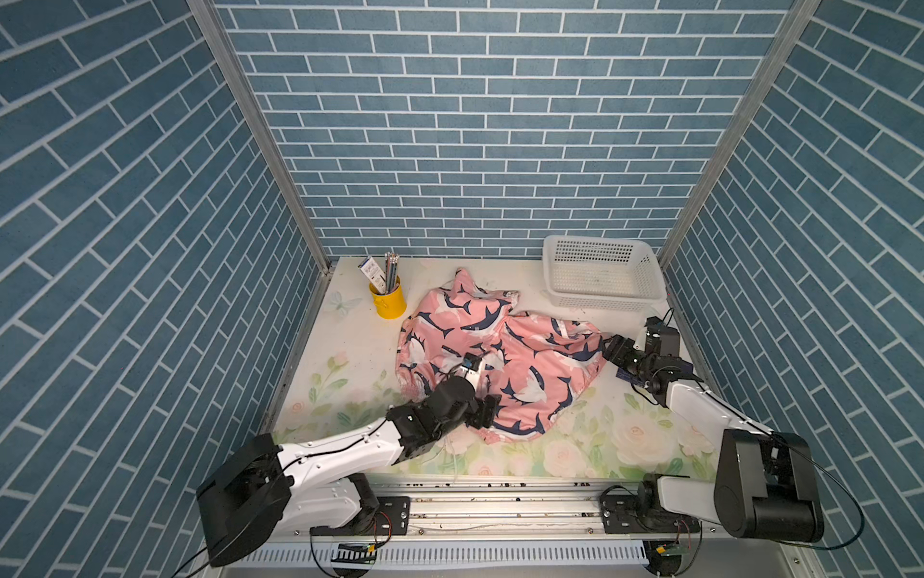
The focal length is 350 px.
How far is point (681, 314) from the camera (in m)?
1.163
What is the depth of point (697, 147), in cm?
95.4
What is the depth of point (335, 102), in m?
0.858
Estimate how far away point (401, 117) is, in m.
0.884
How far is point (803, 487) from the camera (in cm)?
42.6
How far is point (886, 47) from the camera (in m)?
0.585
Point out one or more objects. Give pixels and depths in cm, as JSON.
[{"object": "white plastic basket", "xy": [589, 273], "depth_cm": 121.4}, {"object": "pens in cup", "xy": [391, 260], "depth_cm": 99.8}]
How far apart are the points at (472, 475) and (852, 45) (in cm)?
110.8
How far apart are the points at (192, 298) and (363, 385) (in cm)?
42.1
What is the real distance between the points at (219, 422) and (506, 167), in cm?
92.2
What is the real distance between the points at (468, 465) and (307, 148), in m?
0.906
